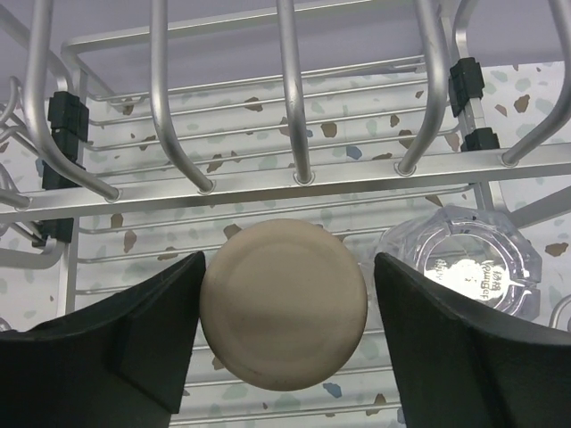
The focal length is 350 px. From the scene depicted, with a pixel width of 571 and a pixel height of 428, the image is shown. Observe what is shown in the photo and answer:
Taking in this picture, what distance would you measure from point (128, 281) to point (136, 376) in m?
0.246

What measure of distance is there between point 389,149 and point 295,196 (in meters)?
0.235

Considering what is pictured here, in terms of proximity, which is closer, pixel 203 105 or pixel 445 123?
pixel 445 123

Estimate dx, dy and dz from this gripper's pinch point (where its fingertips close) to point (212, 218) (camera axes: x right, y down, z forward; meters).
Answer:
(-0.070, -0.019, 0.165)

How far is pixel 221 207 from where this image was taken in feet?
1.039

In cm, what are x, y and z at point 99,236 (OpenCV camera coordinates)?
(-17.7, 1.6, 32.0)

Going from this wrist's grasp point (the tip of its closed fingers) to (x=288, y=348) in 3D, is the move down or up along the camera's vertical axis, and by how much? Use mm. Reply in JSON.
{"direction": "down", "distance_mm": 26}

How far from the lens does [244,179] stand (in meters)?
0.102

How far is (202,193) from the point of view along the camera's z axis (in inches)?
4.00

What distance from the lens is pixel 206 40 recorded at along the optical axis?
30.3 centimetres

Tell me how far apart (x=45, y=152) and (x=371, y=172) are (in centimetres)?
8.1

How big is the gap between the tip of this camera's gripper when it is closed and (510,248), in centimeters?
10.2

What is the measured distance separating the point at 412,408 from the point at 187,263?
0.088 meters

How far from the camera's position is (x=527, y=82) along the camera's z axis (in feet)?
1.056

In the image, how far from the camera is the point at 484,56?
31.9 cm

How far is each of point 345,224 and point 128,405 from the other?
240mm

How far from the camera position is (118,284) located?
30.7 centimetres

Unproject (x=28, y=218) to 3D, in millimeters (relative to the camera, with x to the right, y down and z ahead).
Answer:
(-84, 0, 110)

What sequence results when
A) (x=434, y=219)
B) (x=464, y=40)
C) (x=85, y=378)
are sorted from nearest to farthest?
(x=85, y=378) → (x=434, y=219) → (x=464, y=40)

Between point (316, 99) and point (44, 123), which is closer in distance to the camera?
point (44, 123)

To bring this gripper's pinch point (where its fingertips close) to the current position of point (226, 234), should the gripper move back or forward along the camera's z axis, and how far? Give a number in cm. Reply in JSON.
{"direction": "forward", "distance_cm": 16.1}

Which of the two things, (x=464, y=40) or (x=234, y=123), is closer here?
(x=464, y=40)

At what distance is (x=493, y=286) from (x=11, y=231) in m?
0.396

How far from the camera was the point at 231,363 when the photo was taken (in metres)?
0.120

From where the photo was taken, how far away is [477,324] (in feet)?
0.239

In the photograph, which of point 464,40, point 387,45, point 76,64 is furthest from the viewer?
point 387,45

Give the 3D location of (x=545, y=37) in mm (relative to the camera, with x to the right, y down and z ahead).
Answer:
(219, -158, 300)
